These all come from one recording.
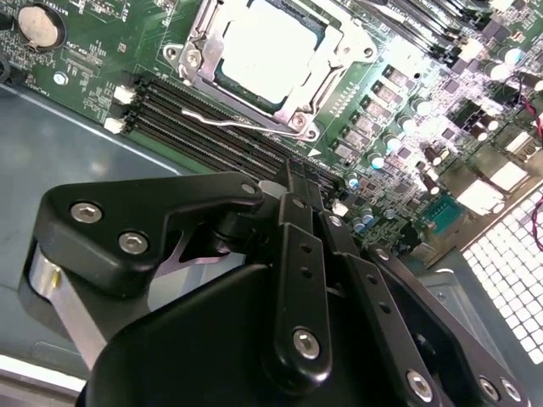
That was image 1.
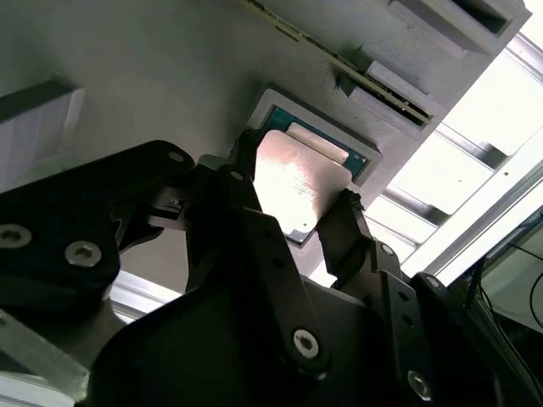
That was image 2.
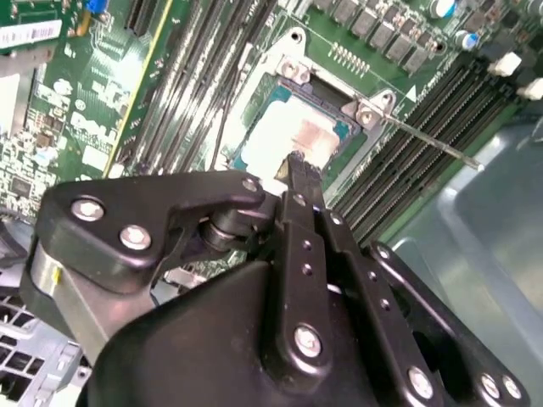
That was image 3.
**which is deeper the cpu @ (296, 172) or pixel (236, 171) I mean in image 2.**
the cpu @ (296, 172)

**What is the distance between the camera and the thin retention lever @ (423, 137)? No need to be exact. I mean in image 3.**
175 mm

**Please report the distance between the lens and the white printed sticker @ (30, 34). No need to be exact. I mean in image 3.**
120 mm

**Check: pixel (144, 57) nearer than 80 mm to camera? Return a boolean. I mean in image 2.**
false

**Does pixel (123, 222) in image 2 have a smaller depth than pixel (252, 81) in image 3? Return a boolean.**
true

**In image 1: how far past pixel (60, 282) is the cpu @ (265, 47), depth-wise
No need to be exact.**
106 mm

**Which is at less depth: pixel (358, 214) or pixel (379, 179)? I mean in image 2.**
pixel (358, 214)

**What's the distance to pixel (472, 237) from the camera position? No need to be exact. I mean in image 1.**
210 mm

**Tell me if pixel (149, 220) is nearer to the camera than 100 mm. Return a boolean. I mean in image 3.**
true

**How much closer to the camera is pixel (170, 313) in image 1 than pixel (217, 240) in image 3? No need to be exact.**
44 mm

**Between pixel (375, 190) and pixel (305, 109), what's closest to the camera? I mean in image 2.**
pixel (305, 109)

